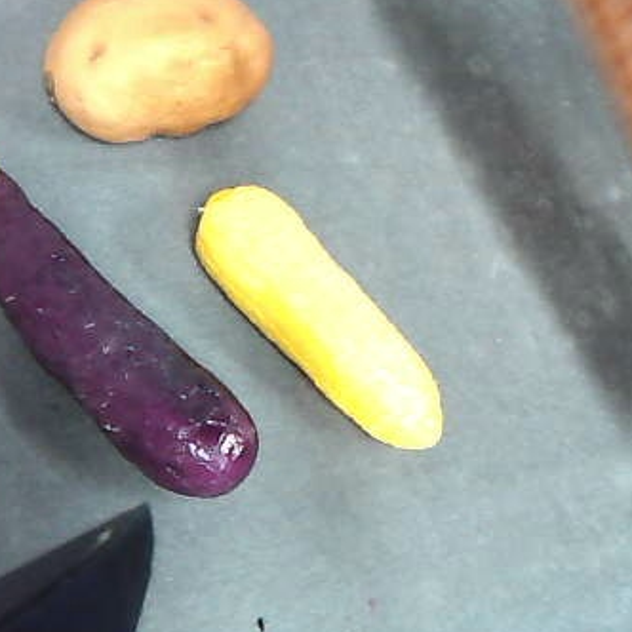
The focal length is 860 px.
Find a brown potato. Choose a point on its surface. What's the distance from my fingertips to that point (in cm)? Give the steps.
Where the fingertips would meet: at (445, 530), depth ≈ 13.3 cm
Brown potato: at (160, 58), depth ≈ 35.0 cm
Ahead = object depth − fingertip depth = 35.0 − 13.3 = 21.7 cm
Right of the fingertips ≈ -11.5 cm
Down from the fingertips ≈ -14.7 cm
Straight-line distance = √(ahead² + right² + down²) = √(21.7² + (-11.5)² + (-14.7)²) = 28.6 cm
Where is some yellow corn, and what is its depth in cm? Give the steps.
Location: (320, 318)
Edges: (210, 196), (430, 446)
Apparent size = √((430 − 210)² + (446 − 196)²) = 333 px
Real size ≈ 13.6 cm
Depth = focal length × real size ÷ apparent size = 860 × 13.6 ÷ 333 = 35.1 cm
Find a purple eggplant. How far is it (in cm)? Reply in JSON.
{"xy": [99, 335], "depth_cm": 30.6}
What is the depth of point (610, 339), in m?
0.43
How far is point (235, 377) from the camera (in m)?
0.35
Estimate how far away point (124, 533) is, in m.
0.12
